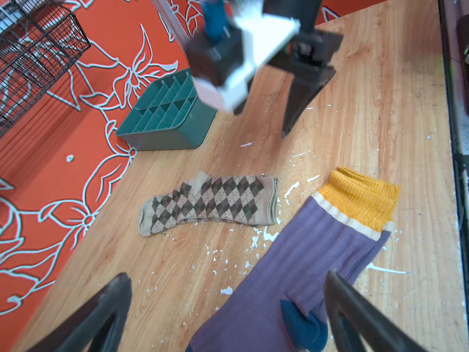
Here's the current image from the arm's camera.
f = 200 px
1. How far forward along the tool axis does the argyle sock at x=236, y=198 sit relative to the gripper's fingertips?
0.229 m
2. On which side, left or right, of the fingers is the argyle sock at x=236, y=198?
right
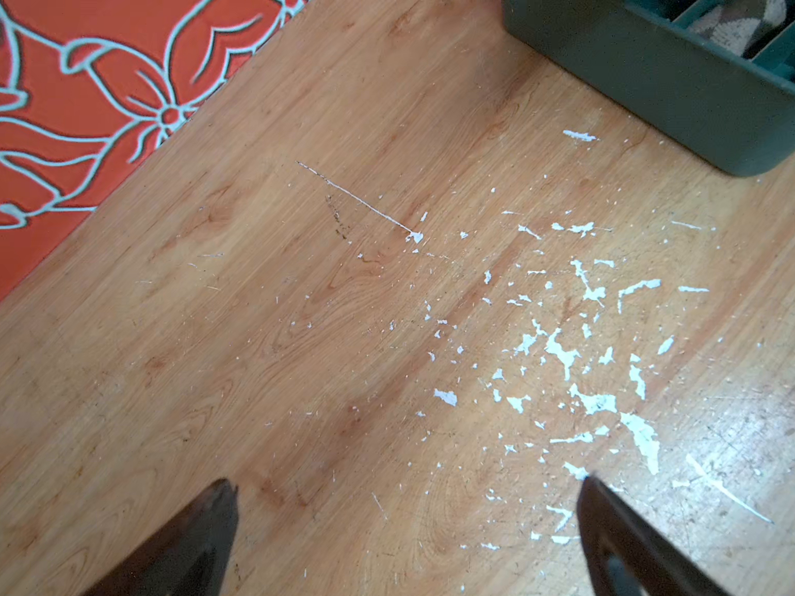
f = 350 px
3. How far forward along the tool axis does the green tray at x=743, y=110 sit relative to the gripper's fingertips?
0.201 m
4. On which side, left or right, of the fingers is the green tray at x=743, y=110?
right
